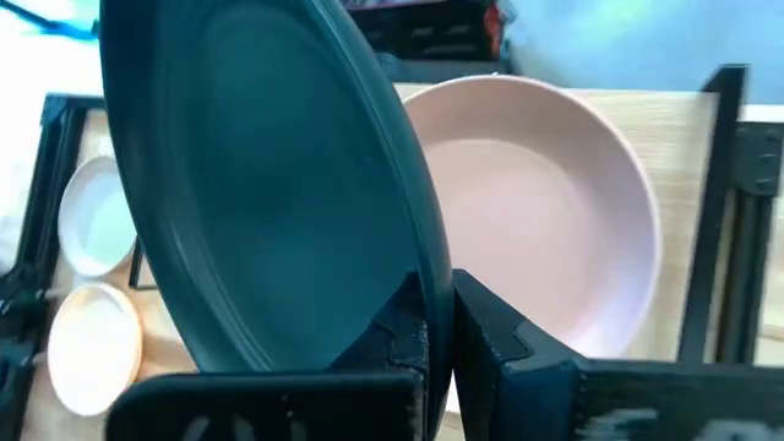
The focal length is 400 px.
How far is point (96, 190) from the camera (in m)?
0.646
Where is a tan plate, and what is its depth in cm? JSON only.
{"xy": [93, 353], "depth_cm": 61.3}
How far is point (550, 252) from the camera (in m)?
0.252
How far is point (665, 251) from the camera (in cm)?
23.4
